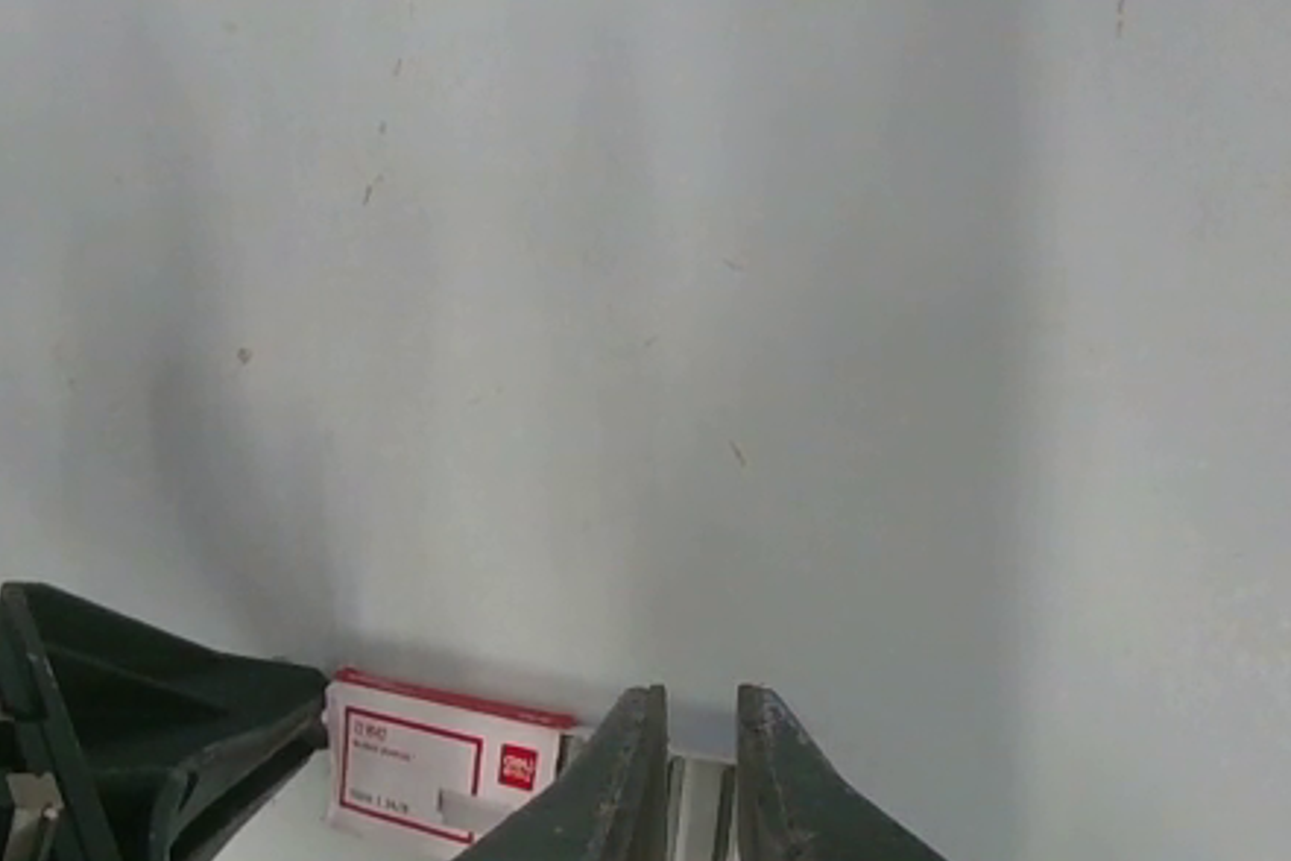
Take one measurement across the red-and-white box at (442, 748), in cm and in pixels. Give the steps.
True size ~ 3.9 cm
Endpoints: (423, 843), (454, 695)
Apparent size = sqrt((454 - 423)**2 + (843 - 695)**2) = 151 px
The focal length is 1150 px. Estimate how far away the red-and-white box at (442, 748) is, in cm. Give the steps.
Distance = focal length * true size / apparent size = 1150 * 3.9 / 151 = 29.7 cm
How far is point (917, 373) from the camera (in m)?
0.243
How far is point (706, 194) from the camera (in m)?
0.258
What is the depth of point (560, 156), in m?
0.271
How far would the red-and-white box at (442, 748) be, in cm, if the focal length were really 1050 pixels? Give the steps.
Distance = focal length * true size / apparent size = 1050 * 3.9 / 151 = 27.1 cm
